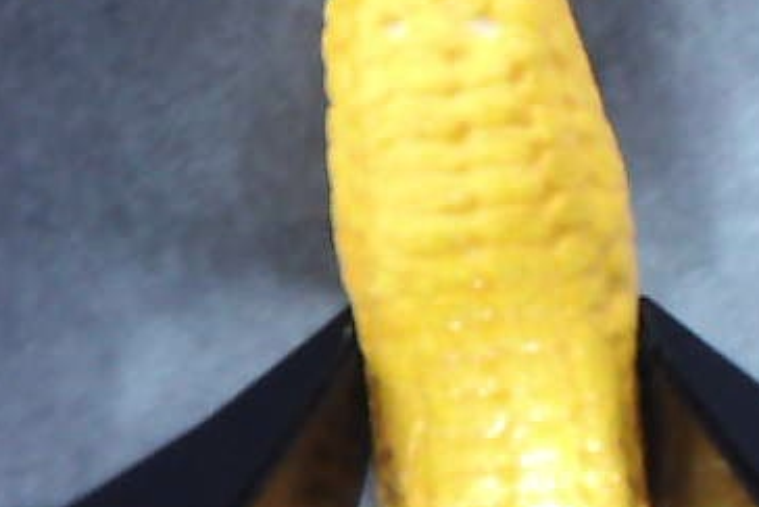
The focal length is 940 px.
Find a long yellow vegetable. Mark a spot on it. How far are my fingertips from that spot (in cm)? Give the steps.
Where the fingertips would meet: at (503, 330), depth ≈ 13.3 cm
Long yellow vegetable: at (480, 211), depth ≈ 11.6 cm
Forward = object depth - fingertip depth = 11.6 - 13.3 = -1.7 cm
Right of the fingertips ≈ -0.3 cm
Down from the fingertips ≈ -1.8 cm
Straight-line distance = √(forward² + right² + down²) = √((-1.7)² + (-0.3)² + (-1.8)²) = 2.5 cm
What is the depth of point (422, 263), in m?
0.118
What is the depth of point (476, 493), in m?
0.118
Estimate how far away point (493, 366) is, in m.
0.118
